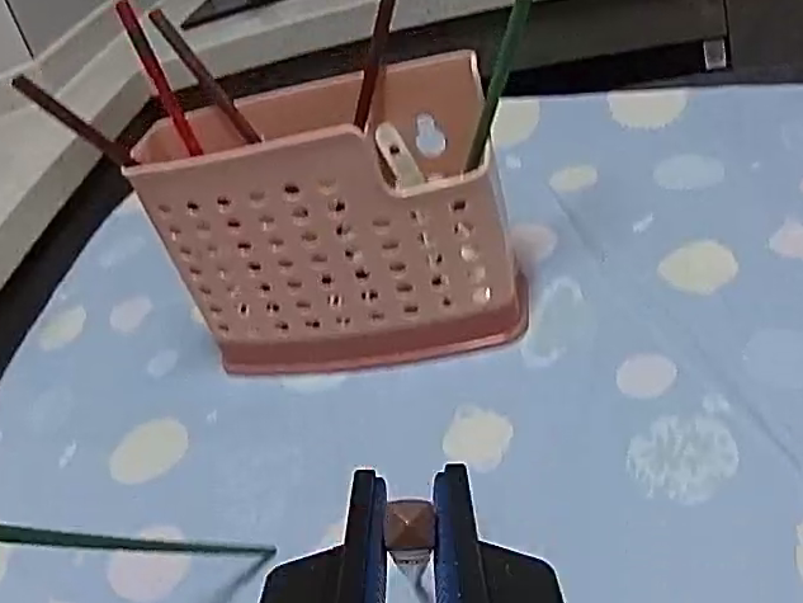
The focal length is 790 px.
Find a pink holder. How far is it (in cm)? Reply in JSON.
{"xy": [312, 265], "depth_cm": 40.7}
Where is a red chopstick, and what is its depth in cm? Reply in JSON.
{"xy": [170, 104], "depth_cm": 42.2}
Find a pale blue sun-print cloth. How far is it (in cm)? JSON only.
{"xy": [790, 437], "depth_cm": 32.6}
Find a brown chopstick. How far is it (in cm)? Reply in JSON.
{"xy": [234, 122], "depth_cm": 41.2}
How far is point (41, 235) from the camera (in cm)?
68.0
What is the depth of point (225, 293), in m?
0.432
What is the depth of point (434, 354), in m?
0.434
